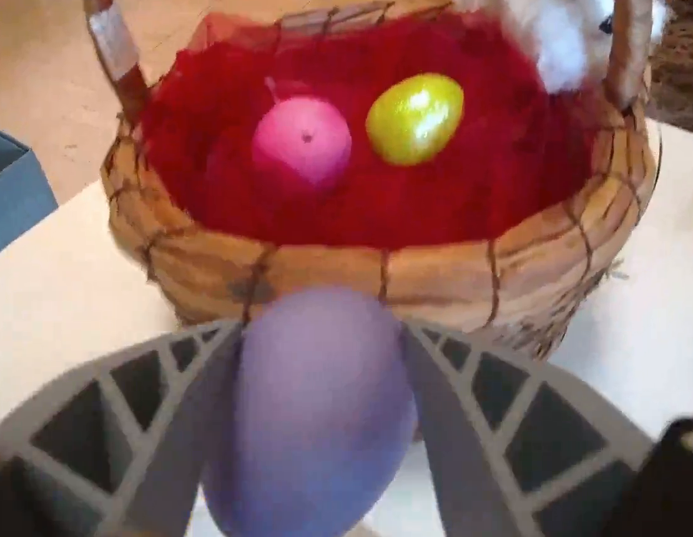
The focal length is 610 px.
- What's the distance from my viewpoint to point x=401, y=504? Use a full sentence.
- Seen from the camera, point x=401, y=504 lies at a depth of 27.5 centimeters.
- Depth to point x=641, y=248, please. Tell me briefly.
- The distance from the camera to point x=641, y=248 is 36.2 centimeters.
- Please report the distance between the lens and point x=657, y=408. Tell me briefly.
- The photo places point x=657, y=408 at a depth of 29.7 centimeters.
